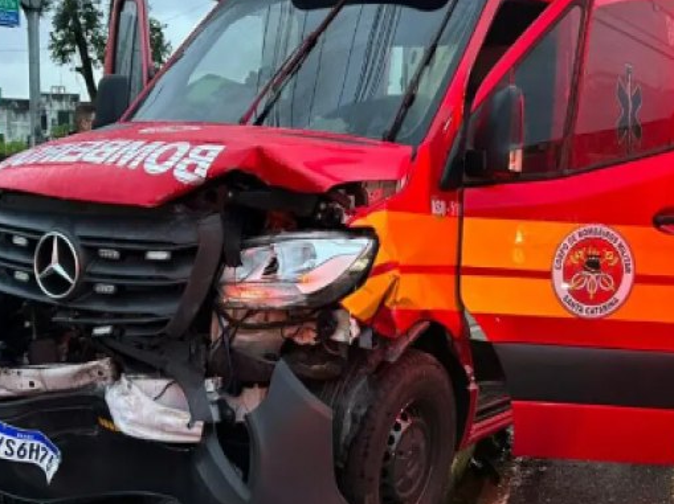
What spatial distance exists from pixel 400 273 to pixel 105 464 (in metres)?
1.36

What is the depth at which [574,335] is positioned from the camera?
3.78 m

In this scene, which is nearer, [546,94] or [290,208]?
[290,208]

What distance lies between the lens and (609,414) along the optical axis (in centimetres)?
384

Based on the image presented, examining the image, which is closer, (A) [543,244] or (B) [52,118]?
(A) [543,244]

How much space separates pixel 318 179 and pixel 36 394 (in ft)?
4.74

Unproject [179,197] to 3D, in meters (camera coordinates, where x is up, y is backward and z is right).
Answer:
(0.19, -3.14, -0.56)

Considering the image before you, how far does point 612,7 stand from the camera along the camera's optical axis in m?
4.00

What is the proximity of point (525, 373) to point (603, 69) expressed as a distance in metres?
1.44

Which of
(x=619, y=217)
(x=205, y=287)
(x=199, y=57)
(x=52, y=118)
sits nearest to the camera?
(x=205, y=287)

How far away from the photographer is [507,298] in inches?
148

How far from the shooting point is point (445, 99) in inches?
149

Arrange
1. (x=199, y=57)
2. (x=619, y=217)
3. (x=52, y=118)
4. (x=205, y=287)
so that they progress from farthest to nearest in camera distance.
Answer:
1. (x=52, y=118)
2. (x=199, y=57)
3. (x=619, y=217)
4. (x=205, y=287)

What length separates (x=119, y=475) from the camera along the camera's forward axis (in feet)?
11.1

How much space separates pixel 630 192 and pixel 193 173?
1.88 meters

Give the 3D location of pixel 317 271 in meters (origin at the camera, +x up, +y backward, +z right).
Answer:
(-0.07, -3.11, -0.07)

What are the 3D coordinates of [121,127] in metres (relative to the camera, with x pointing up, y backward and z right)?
(0.59, -4.14, -1.01)

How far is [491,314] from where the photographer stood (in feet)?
12.3

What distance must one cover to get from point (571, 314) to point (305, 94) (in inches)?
62.0

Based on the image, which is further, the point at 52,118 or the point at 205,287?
the point at 52,118

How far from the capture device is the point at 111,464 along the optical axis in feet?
11.2

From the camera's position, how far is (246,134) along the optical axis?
11.6 ft

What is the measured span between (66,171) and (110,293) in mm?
517
